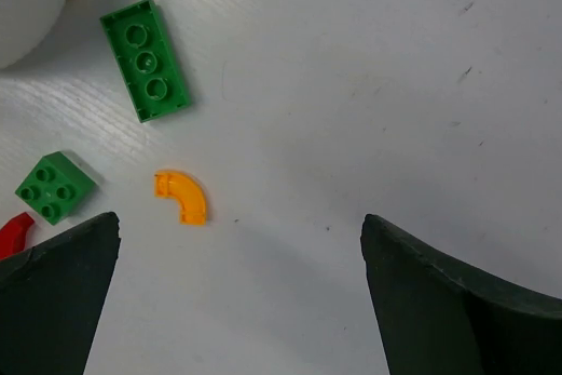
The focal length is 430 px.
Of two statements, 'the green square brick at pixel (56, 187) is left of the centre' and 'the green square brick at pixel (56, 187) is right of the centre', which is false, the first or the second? The second
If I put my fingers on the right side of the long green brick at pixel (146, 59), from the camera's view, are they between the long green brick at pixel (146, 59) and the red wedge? No
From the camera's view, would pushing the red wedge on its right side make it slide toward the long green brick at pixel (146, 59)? No
